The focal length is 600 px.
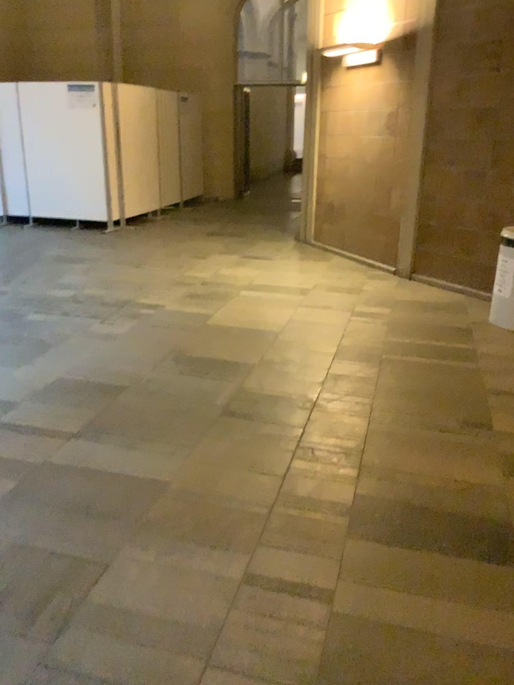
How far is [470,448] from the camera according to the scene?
287cm

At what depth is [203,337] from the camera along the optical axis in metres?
4.21

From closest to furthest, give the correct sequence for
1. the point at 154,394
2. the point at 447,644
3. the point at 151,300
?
1. the point at 447,644
2. the point at 154,394
3. the point at 151,300

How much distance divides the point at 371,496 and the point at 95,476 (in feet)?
3.79

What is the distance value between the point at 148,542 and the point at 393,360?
2223mm

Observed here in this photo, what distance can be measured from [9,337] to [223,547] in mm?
2617

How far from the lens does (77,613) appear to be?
6.11ft

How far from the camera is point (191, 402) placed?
3268 mm

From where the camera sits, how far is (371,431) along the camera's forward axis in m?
3.01

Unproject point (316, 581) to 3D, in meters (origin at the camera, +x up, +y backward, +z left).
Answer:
(-0.79, -2.01, -0.20)

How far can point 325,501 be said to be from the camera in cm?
244

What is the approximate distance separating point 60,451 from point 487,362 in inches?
104

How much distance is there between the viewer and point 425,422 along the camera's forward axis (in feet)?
10.2

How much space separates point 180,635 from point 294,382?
1.91 meters

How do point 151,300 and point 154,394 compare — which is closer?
point 154,394

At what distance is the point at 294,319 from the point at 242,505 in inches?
93.6

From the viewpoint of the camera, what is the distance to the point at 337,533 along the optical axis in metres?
2.25

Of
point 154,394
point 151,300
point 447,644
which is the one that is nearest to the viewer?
point 447,644

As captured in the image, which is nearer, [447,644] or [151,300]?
[447,644]

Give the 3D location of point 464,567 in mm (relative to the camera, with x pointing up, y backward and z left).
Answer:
(-769, -2090, -710)

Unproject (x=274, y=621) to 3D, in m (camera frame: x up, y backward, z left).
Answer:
(-0.84, -1.85, -0.05)

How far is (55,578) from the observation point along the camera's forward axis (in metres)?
2.00
